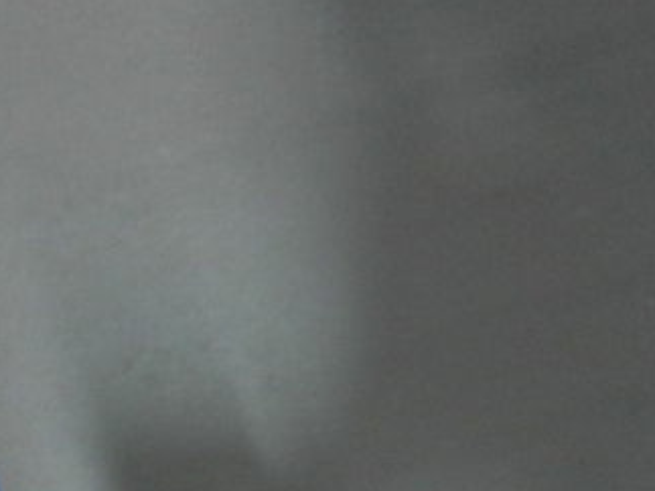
**Depth estimate for the spot at (473, 116), please.
(A) 0.17 meters
(B) 0.12 meters
(C) 0.23 meters**
(A)

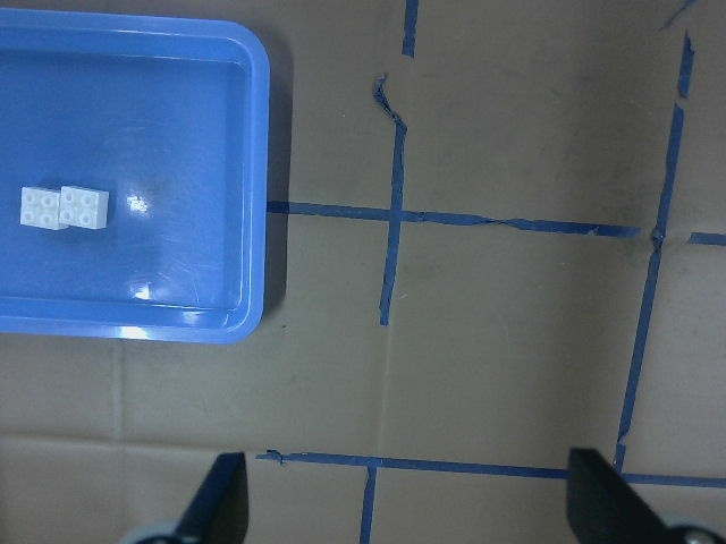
**Depth estimate for the spot at (675, 399), please.
(A) 1.94 meters
(B) 0.50 meters
(C) 0.98 meters
(D) 3.83 meters**
(B)

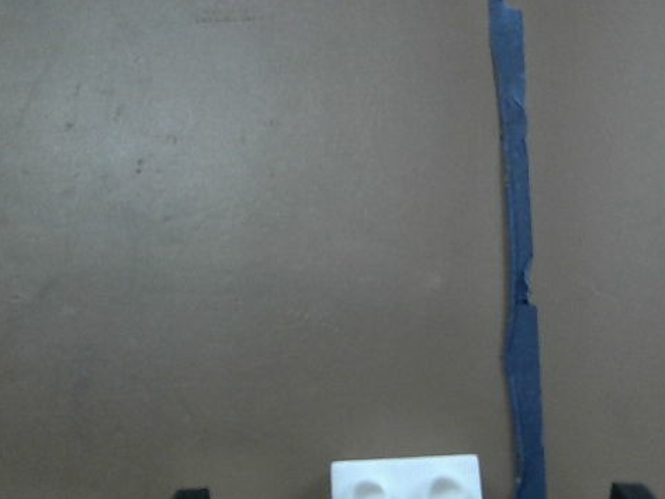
**Depth estimate for the spot at (87, 385), please.
(A) 0.17 meters
(B) 0.29 meters
(C) 0.50 meters**
(A)

